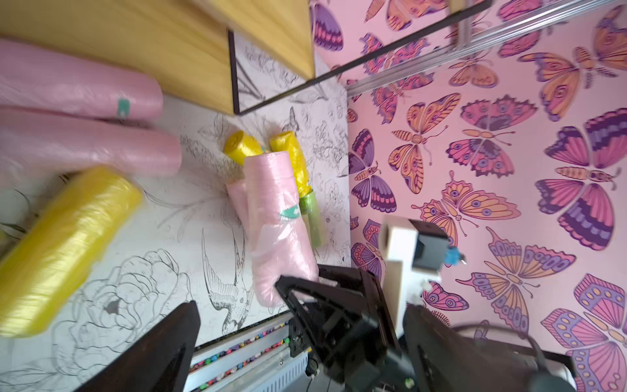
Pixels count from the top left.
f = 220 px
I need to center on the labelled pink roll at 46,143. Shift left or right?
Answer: left
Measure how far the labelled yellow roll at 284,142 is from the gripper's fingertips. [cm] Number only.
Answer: 39.7
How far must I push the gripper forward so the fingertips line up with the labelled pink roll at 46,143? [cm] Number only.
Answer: 11.8
